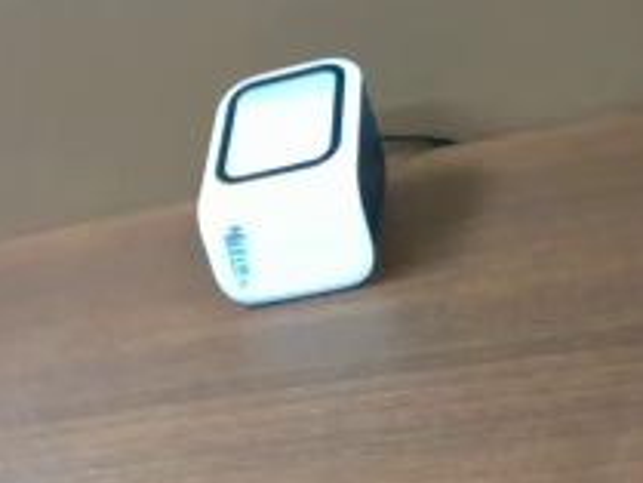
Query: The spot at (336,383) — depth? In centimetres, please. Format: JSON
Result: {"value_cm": 45.9}
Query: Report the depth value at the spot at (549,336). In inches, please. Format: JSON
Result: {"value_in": 17.1}
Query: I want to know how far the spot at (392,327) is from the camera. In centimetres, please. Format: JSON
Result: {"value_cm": 48.4}
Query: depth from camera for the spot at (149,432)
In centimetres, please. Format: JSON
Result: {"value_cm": 47.6}
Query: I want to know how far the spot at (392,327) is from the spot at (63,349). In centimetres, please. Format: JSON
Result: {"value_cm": 20.4}
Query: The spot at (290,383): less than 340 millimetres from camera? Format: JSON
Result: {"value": false}
